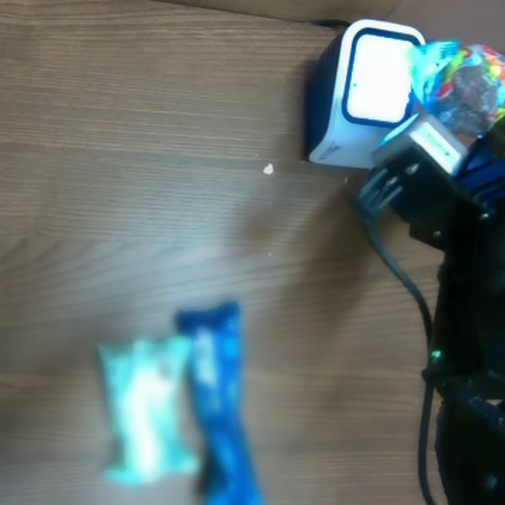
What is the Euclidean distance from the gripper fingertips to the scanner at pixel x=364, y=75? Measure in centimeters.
42.2 cm
